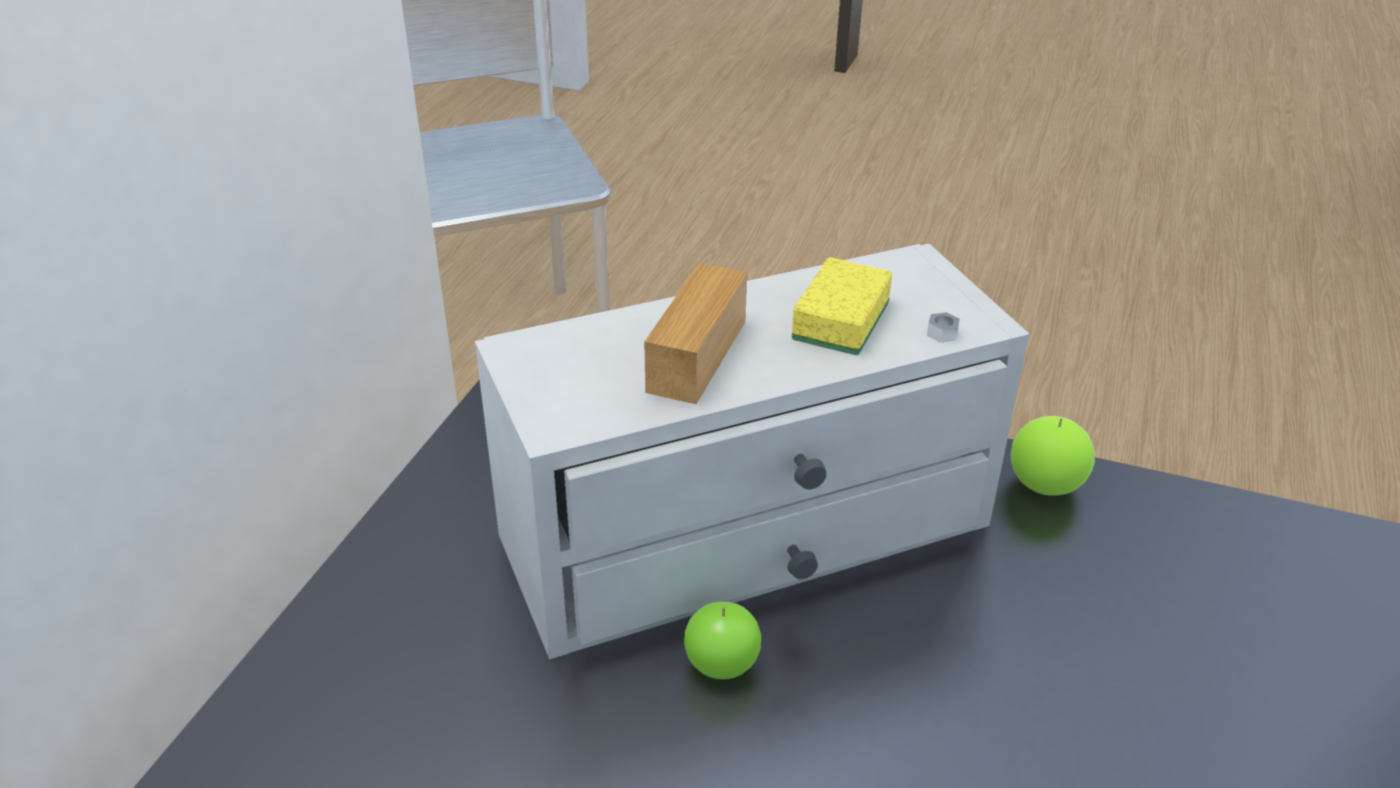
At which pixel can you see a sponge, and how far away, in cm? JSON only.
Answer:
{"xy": [841, 306], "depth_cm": 104.5}

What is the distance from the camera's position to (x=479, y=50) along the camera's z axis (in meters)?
2.574

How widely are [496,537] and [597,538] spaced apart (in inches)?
9.12

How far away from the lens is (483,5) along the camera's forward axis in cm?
252.2

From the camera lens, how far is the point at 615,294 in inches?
117.54

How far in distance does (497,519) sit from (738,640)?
0.291m

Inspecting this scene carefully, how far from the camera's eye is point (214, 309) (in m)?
1.101

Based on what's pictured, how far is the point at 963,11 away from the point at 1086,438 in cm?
372.6

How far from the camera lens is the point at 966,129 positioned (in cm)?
375.7

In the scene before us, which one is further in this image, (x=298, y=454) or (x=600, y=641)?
(x=298, y=454)

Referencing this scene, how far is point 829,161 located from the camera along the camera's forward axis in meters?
3.573

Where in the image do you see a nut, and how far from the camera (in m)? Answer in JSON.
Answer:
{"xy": [943, 327], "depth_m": 1.056}

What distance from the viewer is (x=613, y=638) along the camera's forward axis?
3.572 ft

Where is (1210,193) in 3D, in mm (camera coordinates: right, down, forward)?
(1440, -565, 3437)

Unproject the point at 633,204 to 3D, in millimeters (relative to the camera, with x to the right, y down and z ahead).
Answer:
(-183, -521, 3353)

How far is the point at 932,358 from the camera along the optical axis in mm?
1043

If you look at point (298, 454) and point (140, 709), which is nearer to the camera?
point (140, 709)

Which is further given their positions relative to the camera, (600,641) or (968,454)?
(968,454)

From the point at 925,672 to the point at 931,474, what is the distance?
0.582 ft
